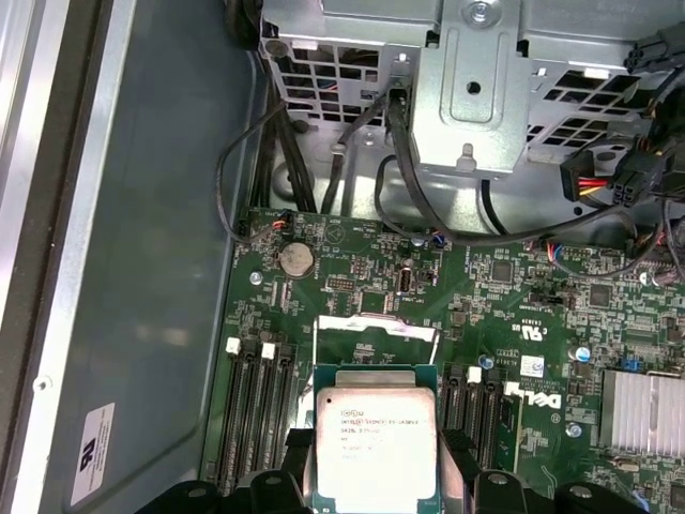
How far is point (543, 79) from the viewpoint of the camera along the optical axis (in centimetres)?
19.5

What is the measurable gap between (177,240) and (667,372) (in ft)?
0.904

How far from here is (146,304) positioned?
166 millimetres

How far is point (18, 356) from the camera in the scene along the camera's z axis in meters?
0.108

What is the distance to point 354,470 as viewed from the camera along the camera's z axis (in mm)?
147

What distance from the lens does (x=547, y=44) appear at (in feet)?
0.597

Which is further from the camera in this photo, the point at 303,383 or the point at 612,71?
the point at 303,383

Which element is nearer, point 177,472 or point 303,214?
point 177,472

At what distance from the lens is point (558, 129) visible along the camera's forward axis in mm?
243

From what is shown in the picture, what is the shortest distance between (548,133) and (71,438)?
273 mm

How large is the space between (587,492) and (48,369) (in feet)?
0.450

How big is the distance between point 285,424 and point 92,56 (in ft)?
0.663

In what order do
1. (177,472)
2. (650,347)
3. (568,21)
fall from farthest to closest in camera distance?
(650,347) → (177,472) → (568,21)

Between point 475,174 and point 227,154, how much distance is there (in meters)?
0.130

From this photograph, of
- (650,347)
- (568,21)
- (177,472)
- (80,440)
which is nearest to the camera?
(80,440)

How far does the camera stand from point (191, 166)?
0.626ft

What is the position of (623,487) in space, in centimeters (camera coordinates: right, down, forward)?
(15.9, 12.6, 23.6)

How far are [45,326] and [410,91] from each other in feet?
0.567

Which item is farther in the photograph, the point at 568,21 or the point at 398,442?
the point at 568,21

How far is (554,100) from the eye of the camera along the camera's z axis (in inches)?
8.41

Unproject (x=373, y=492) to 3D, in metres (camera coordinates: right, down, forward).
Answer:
(0.011, 0.079, 0.146)

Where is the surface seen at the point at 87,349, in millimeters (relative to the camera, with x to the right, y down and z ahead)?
(-73, 25, 120)

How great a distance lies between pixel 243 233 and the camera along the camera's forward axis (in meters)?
0.257
